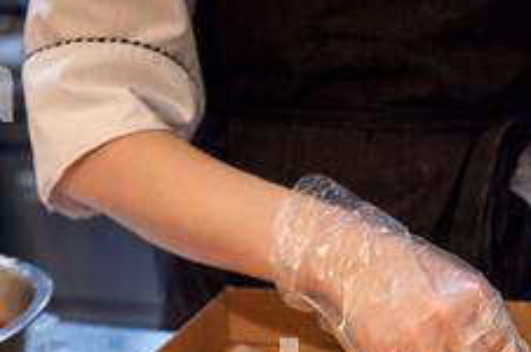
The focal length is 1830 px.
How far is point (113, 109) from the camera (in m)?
1.29
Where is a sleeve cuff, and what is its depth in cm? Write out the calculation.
Location: (102, 104)
Opposite edges: (31, 137), (184, 66)
Apparent size = sqrt((184 - 31)**2 + (137 - 66)**2) = 169 px
Actual size ~ 12.0 cm
Depth = focal length * actual size / apparent size = 1830 * 12.0 / 169 = 129.9 cm
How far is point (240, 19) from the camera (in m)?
1.39
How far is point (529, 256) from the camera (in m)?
1.51
